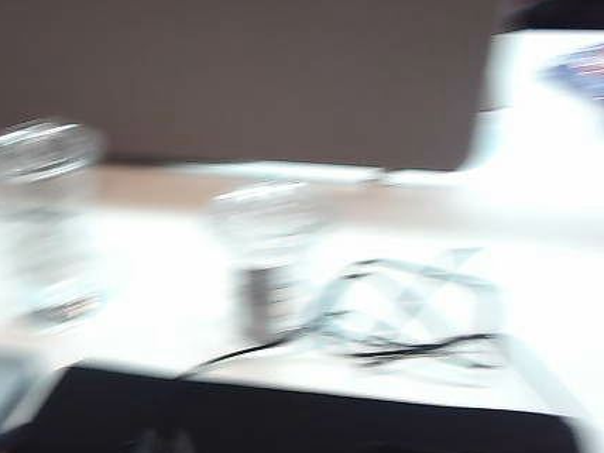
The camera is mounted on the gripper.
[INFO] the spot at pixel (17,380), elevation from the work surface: 2.1cm.
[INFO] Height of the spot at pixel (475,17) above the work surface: 18.7cm.
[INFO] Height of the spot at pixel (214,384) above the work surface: 0.0cm.
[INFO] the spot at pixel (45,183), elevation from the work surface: 13.8cm.
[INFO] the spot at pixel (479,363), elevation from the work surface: 0.0cm.
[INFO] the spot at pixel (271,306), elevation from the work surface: 4.8cm.
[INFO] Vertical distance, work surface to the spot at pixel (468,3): 20.0cm.
